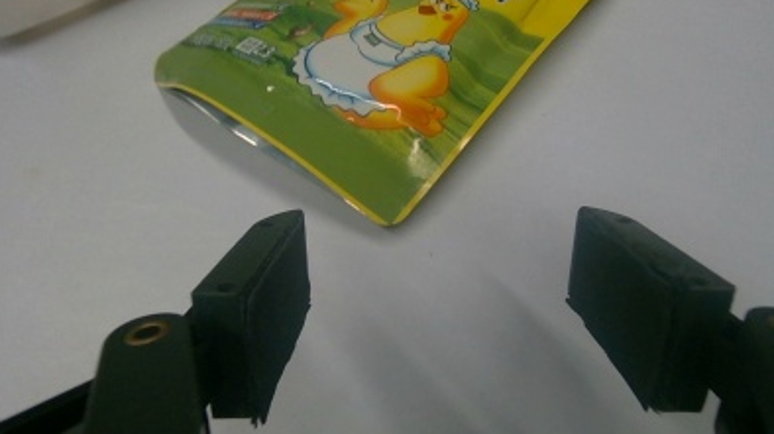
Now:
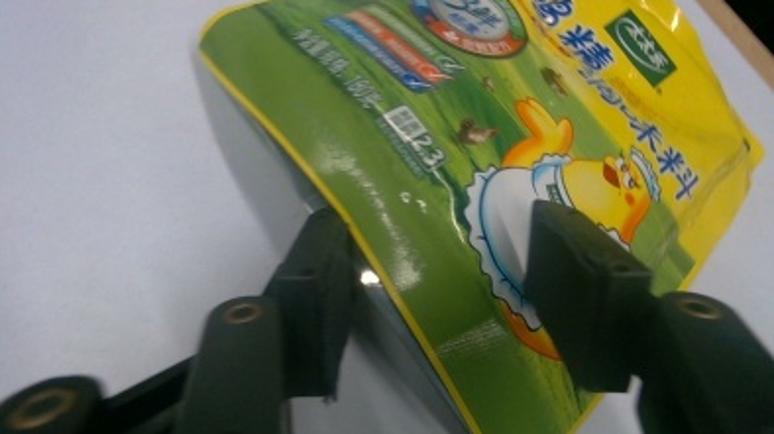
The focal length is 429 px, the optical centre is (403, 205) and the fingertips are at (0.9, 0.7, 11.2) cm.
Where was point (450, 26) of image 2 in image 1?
out of view
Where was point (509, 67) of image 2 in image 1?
out of view
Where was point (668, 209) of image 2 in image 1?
[491, 10]
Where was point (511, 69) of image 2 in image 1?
out of view
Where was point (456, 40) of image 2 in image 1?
out of view
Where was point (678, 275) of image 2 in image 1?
[524, 52]
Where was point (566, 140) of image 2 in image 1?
[381, 7]
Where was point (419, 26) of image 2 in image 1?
out of view
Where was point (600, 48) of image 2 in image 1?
out of view
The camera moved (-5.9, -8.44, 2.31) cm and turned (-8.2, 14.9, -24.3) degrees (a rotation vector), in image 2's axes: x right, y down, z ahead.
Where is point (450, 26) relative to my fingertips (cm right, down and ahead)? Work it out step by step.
Match in image 1: out of view, so can't triangulate
Depth ≈ 13.0 cm
Right of the camera = (x - centre x) · depth / focal length = (450 - 403) · 13.0 / 429 = 1.4 cm
Down from the camera = (y - centre y) · depth / focal length = (26 - 205) · 13.0 / 429 = -5.4 cm
Offset = (right, down, depth) - fingertips = (1.4, -5.4, 13.0) - (0.9, 0.7, 11.2) = (0.5, -6.1, 1.8) cm
If I closed now, would that point be between the fingertips? no
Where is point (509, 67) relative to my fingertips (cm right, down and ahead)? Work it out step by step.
Match in image 1: out of view, so can't triangulate
Depth ≈ 12.9 cm
Right of the camera = (x - centre x) · depth / focal length = (509 - 403) · 12.9 / 429 = 3.2 cm
Down from the camera = (y - centre y) · depth / focal length = (67 - 205) · 12.9 / 429 = -4.1 cm
Offset = (right, down, depth) - fingertips = (3.2, -4.1, 12.9) - (0.9, 0.7, 11.2) = (2.3, -4.8, 1.7) cm
If I closed now, would that point be between the fingertips? no
